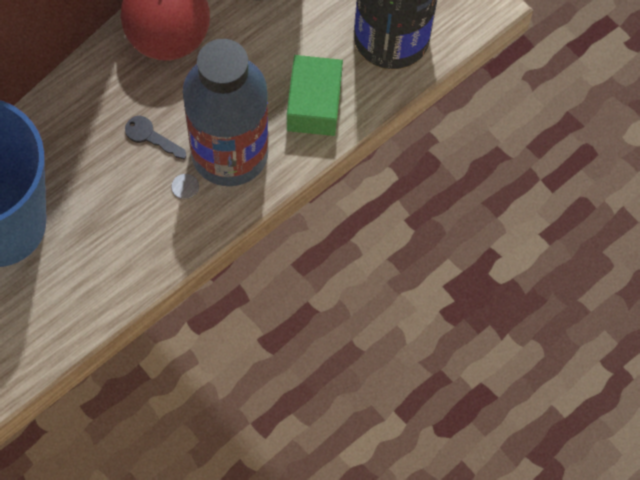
Prompt: does the coin near (185, 186) exceed 81 in in distance from the camera
Response: No

Prompt: In three-dimensional space, how far apart are the bottle near (226, 114) and the block near (314, 95)? Measure in inches.
Response: Approx. 3.9 in

Prompt: Of the spot at (601, 300) and the key near (151, 136), which lies nearer to the camera?
Response: The key near (151, 136)

